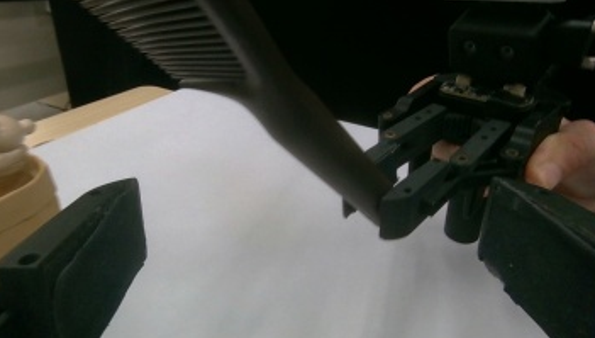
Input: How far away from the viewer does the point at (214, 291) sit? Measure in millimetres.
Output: around 249 mm
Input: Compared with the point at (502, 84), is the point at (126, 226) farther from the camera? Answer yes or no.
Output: no
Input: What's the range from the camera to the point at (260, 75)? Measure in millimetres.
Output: around 92 mm
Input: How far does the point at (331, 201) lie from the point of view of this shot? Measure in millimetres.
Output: around 361 mm
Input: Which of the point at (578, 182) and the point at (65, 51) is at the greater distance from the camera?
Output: the point at (65, 51)
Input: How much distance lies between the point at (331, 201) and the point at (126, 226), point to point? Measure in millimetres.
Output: around 288 mm
